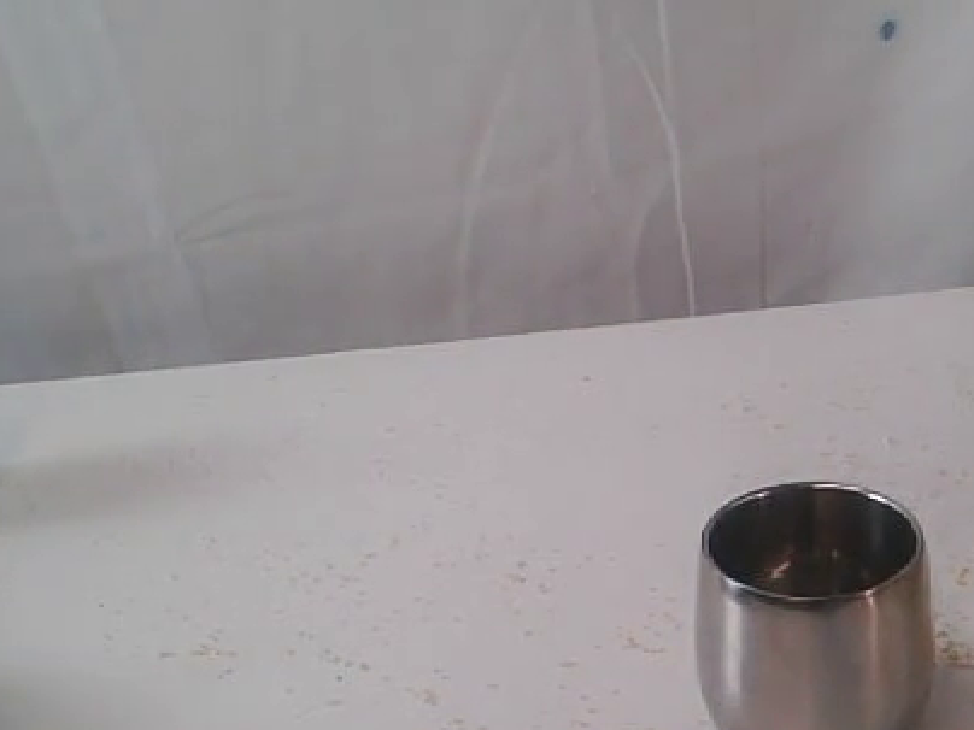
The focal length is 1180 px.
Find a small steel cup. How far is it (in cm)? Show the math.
Position in the image: (813, 569)
Edges: (697, 631), (931, 631)
Span in the image = 931 − 697 = 234 px
Physical span ≈ 7.0 cm
Distance = focal length × physical span / span in the image = 1180 × 7.0 / 234 = 35.3 cm
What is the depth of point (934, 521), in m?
0.497
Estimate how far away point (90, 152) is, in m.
0.738
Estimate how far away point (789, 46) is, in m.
0.715
